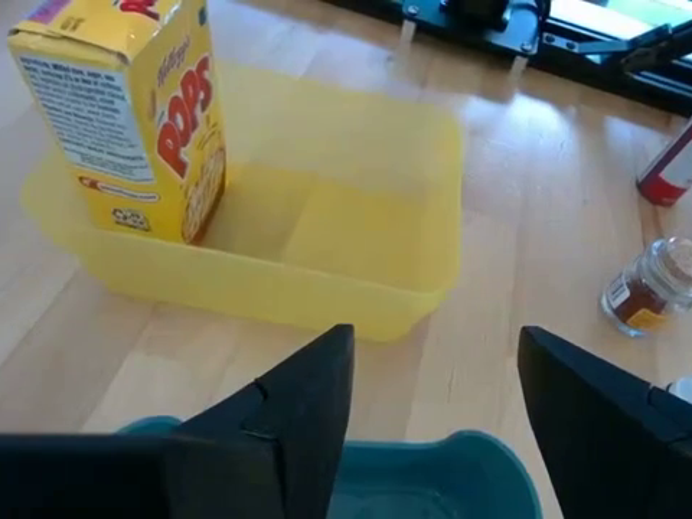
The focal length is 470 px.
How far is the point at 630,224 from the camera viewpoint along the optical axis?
32.6 centimetres

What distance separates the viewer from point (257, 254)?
27.6 cm

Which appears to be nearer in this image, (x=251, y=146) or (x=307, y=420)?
(x=307, y=420)

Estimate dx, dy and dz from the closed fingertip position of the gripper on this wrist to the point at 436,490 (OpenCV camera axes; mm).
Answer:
(19, 83, 94)

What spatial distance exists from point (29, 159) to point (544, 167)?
34.7 cm

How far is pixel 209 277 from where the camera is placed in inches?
8.50

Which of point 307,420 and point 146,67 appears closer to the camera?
point 307,420

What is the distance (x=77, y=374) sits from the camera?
0.749 ft

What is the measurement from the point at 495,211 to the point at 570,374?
0.837 ft

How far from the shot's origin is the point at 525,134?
1.214 ft

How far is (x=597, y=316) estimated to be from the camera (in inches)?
10.90

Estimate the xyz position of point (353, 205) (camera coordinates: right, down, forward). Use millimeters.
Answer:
(6, -35, 304)

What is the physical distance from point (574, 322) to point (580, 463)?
0.734 ft

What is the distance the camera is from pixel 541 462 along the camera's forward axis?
22.4 centimetres

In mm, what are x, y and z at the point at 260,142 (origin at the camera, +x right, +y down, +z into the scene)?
(-53, -73, 298)

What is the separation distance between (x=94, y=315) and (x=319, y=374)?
0.677ft

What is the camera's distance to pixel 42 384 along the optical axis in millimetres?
224

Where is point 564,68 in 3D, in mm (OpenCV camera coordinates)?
(204, -179, 418)

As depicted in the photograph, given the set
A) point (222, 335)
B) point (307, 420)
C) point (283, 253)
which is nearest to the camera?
point (307, 420)

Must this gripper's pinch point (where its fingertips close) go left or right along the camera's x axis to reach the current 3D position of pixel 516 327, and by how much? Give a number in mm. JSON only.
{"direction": "right", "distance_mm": 80}

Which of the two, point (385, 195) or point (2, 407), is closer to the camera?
point (2, 407)

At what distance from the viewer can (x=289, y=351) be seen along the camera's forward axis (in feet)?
0.81

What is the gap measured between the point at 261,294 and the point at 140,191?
6.9cm

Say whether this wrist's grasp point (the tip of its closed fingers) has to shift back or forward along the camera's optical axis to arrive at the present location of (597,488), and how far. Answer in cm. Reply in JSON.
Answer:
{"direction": "back", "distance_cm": 3.9}

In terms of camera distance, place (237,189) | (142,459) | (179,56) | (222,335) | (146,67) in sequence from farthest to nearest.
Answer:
(237,189) > (222,335) > (179,56) > (146,67) > (142,459)

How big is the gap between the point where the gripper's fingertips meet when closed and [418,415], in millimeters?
138
